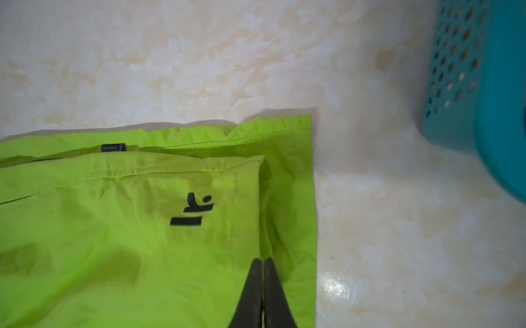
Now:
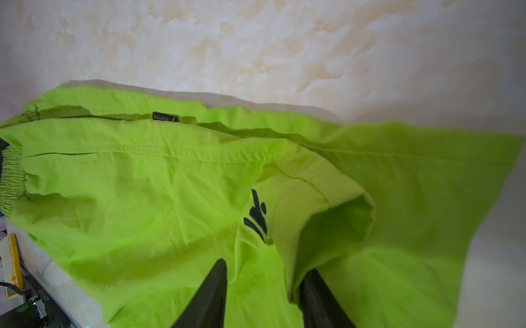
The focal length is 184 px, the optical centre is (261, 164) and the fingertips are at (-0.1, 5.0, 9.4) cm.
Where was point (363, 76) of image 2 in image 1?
[265, 95]
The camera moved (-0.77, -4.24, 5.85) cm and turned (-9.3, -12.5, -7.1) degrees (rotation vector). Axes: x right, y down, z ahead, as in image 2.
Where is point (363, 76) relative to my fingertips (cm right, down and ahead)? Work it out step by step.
Same point in image 1: (265, 95)
Lens distortion: small
Corrected for the turn = (265, 95) rotated by (9.3, 12.5, 7.1) degrees = (320, 59)
Shift in x = 320 - 363 = -43 px
Pixels from centre = 320 - 261 = 59 px
Depth = (focal length × move right - pixels from centre × move ahead) / shift = (184 × (-0.77) - 59 × 5.85) / (-43) = (-141.68 - 345.15) / (-43) = -486.83 / (-43) = 11.3 cm
Right of the camera ≈ 6.3 cm
Down from the camera ≈ -5.1 cm
Offset = (right, down, depth) - fingertips = (6.3, -5.1, 11.3) - (-0.1, 5.0, 9.4) = (6.4, -10.1, 1.9) cm
If I closed now, would that point be between the fingertips? no
